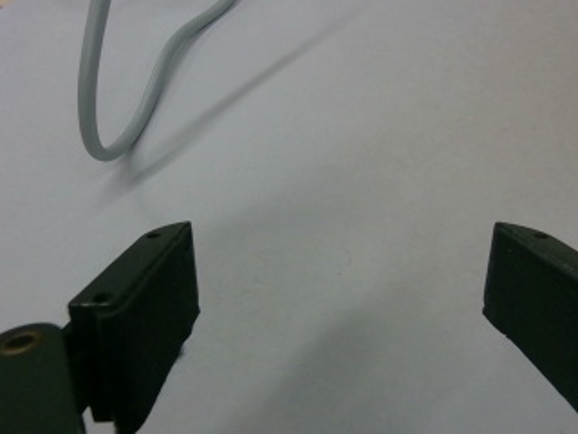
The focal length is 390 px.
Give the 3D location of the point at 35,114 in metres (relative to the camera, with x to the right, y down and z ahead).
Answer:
(-0.165, -0.067, 0.264)

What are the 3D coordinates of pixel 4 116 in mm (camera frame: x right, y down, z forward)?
(-188, -66, 269)

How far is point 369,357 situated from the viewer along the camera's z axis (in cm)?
14.5

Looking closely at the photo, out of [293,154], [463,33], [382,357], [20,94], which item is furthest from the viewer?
[20,94]

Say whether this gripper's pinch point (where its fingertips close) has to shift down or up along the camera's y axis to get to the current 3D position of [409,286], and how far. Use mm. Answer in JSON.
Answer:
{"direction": "down", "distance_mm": 20}

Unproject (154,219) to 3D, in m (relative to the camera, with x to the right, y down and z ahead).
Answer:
(-0.067, 0.001, 0.200)

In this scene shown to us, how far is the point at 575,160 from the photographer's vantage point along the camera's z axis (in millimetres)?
169

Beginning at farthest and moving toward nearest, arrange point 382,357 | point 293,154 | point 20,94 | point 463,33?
point 20,94 → point 463,33 → point 293,154 → point 382,357

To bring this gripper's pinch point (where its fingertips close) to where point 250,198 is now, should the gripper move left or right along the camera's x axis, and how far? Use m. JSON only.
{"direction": "left", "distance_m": 0.035}

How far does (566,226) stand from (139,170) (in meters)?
0.208

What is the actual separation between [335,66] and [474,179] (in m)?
0.108

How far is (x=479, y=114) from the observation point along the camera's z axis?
0.192m

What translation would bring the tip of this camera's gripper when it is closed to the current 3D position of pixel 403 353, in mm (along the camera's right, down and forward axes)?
(27, 43, 30)

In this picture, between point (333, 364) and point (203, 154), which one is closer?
point (333, 364)

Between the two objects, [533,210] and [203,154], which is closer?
[533,210]

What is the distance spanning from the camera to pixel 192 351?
16.1cm

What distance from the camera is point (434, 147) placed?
0.613 feet

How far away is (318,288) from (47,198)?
162mm

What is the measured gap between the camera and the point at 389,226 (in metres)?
0.170

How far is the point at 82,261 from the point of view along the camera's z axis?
0.641 ft

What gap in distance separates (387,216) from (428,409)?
3.09 inches

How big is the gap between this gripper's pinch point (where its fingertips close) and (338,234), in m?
0.061

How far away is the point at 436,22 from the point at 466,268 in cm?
16.1

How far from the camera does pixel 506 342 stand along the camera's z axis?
0.454 feet

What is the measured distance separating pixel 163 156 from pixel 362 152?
0.358 ft

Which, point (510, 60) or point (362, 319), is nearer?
point (362, 319)

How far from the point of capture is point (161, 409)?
0.498 feet
